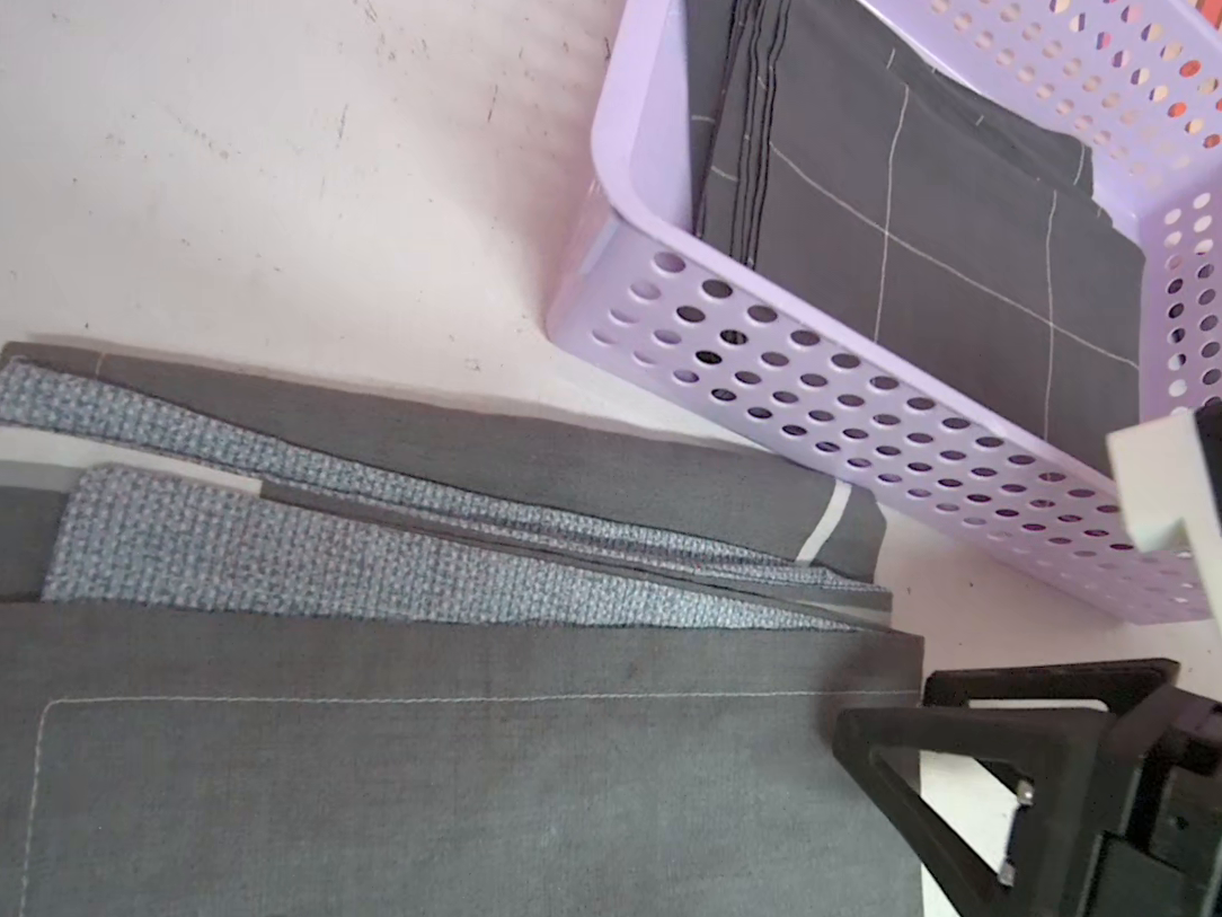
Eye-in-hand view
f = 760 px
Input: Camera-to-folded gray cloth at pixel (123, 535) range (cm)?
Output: 18.7 cm
